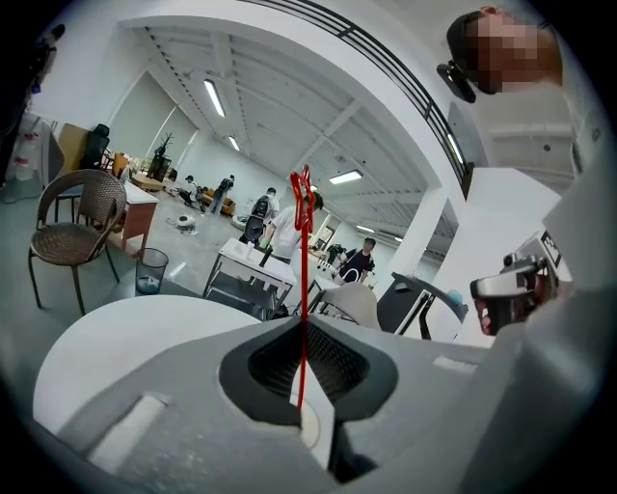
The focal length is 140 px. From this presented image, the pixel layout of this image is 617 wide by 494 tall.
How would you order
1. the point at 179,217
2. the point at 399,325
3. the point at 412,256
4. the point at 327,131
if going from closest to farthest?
the point at 399,325 → the point at 412,256 → the point at 327,131 → the point at 179,217

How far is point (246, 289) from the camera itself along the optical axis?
4.528 ft

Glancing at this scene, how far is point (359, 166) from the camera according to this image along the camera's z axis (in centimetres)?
245.3

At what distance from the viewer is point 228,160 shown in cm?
436.3

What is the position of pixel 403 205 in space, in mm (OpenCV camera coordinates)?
(2291, -923, 3015)

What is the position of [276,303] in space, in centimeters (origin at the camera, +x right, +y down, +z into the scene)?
(-31.6, 60.7, 142.2)

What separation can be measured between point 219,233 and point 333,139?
3464 millimetres

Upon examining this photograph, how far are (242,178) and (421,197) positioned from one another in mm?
5331

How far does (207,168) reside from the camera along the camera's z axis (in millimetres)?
4180

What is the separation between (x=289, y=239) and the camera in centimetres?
175.4

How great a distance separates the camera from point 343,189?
4.234 m

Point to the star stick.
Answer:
[305, 290]

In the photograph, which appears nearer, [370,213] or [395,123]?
[395,123]

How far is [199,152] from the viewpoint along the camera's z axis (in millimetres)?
3844

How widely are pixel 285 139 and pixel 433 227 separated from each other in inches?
142.33

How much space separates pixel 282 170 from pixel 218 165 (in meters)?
2.338

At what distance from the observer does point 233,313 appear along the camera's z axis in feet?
1.168

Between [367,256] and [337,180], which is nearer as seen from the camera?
[367,256]
